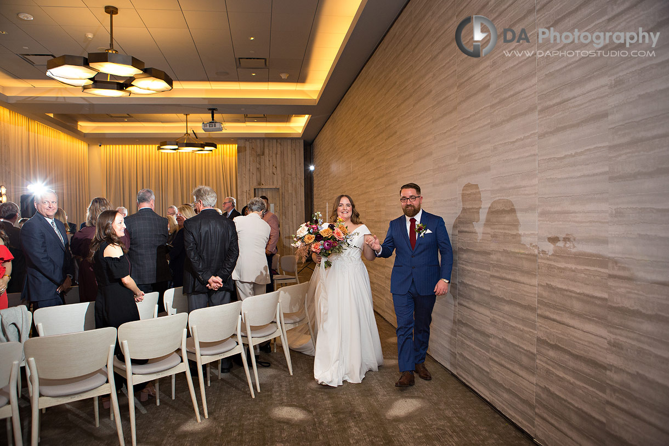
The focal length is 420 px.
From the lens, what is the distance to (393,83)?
575 centimetres

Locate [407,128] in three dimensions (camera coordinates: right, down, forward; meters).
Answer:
(0.92, -1.19, 5.30)

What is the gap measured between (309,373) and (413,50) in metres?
3.83

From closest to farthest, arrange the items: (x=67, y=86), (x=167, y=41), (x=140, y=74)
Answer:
(x=140, y=74) → (x=167, y=41) → (x=67, y=86)

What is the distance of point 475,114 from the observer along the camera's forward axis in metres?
3.63

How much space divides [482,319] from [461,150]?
152 centimetres

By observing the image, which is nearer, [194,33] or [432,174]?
[432,174]

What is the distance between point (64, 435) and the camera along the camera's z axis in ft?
9.93

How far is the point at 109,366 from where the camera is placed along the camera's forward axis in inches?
110

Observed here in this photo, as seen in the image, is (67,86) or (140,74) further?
(67,86)

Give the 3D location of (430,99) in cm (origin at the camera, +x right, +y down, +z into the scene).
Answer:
(104, -135, 459)

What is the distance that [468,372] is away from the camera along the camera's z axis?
148 inches

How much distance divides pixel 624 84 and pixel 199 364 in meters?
3.37

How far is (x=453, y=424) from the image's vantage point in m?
3.10

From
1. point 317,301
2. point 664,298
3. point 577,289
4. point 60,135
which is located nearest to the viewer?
point 664,298

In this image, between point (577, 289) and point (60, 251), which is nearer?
point (577, 289)

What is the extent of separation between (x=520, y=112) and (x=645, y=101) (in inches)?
39.2

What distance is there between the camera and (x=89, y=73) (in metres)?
5.75

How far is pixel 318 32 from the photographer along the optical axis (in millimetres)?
6773

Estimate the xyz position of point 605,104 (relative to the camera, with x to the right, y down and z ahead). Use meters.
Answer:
(1.44, -0.63, 2.23)

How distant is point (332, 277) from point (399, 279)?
65cm

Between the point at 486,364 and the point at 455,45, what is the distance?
2865 mm

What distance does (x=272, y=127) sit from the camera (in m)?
13.9
